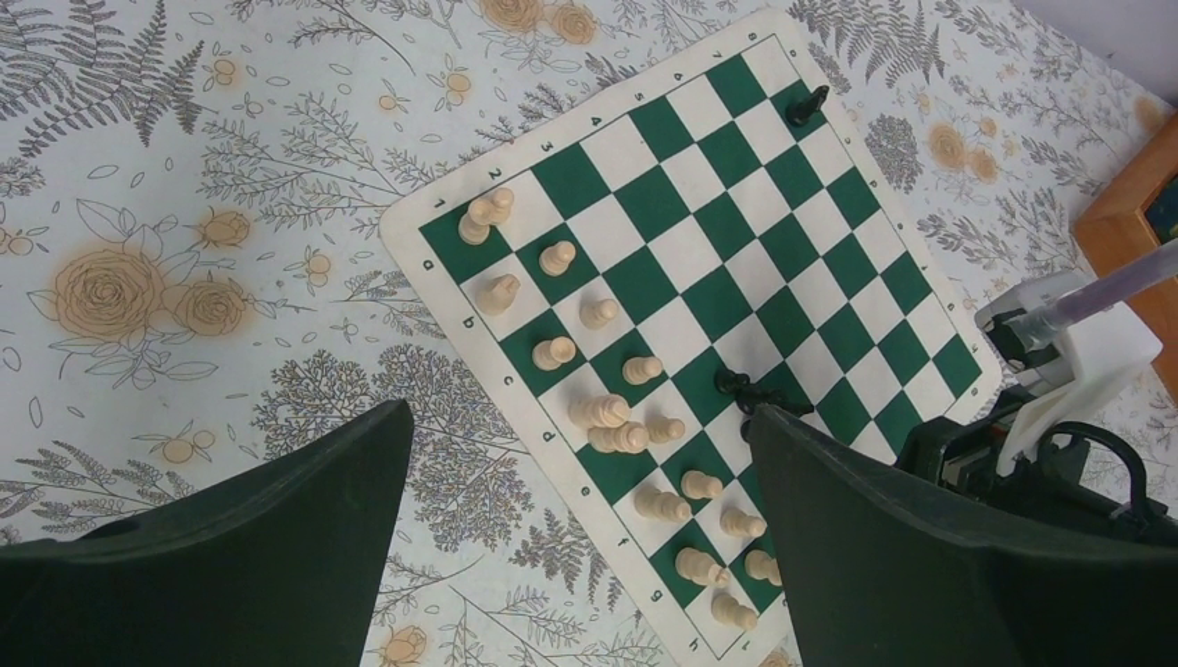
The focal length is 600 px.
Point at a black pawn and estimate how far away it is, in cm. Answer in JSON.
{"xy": [799, 111], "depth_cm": 41.0}
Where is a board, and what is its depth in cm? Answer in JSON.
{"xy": [725, 211], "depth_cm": 38.8}
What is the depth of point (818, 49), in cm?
44.1
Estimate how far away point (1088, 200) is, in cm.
53.2
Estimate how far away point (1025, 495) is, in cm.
24.5
